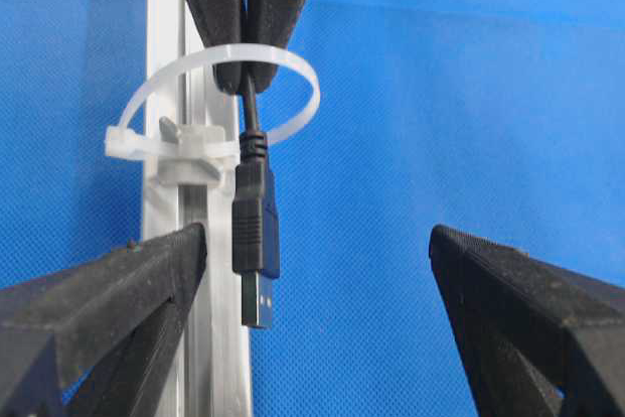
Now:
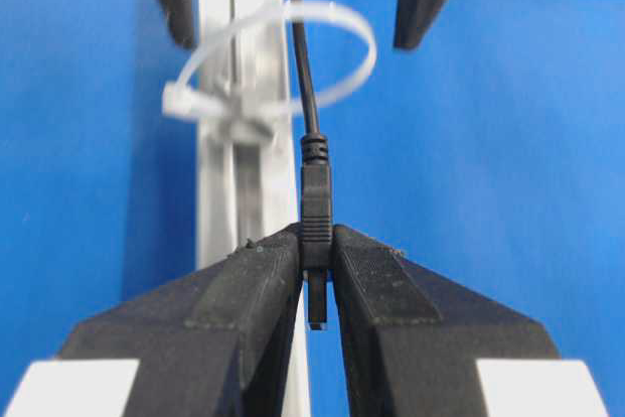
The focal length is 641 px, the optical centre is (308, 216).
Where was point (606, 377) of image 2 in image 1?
hidden
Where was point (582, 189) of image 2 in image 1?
[538, 221]
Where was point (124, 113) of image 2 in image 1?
[74, 152]
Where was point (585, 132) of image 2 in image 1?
[541, 163]
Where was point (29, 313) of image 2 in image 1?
out of view
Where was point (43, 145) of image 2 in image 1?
out of view
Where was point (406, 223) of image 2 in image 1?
[360, 259]
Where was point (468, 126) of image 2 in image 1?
[424, 159]
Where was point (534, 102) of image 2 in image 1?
[491, 133]
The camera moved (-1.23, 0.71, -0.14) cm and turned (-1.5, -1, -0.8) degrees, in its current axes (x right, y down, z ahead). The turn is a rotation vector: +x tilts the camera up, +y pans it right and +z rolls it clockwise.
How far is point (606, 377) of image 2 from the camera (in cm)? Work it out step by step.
Match in image 1: hidden, so can't triangulate
Depth ≈ 21.3 cm
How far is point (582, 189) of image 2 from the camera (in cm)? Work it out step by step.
Match in image 1: (538, 221)
Lens distortion: small
With the camera's turn undone = (538, 221) rotated by (1.5, 1, 0.8) degrees = (551, 208)
Parallax in x = 551 − 582 = -31 px
Pixels from centre = 551 − 308 = 243 px
Depth = (focal length × move right − pixels from centre × move ahead) ÷ parallax = (641 × (-1.23) − 243 × (-0.14)) ÷ (-31) = (-788.43 − (-34.02)) ÷ (-31) = -754.41 ÷ (-31) = 24.3 cm
